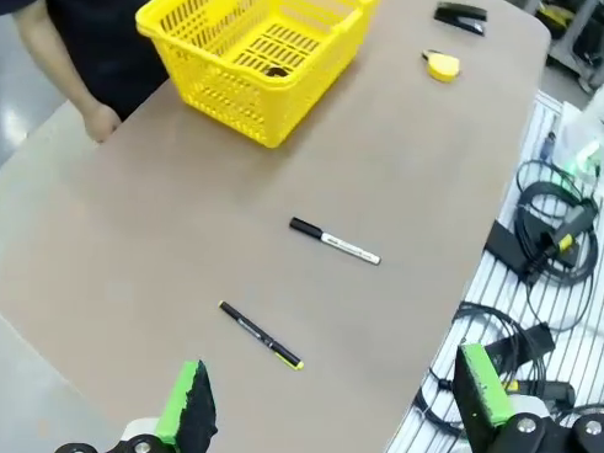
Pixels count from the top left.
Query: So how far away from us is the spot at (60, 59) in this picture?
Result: 0.744 m
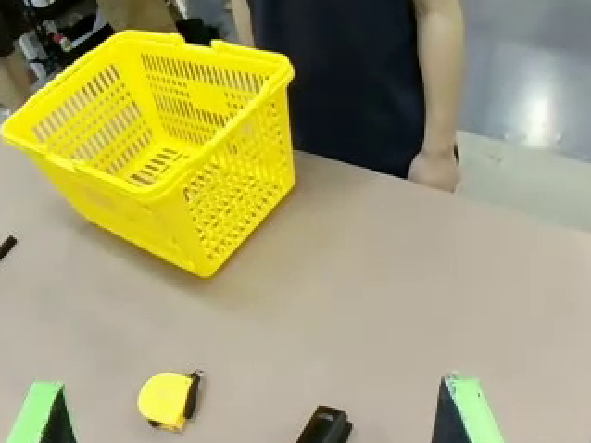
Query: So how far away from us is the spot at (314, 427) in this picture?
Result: 0.617 m
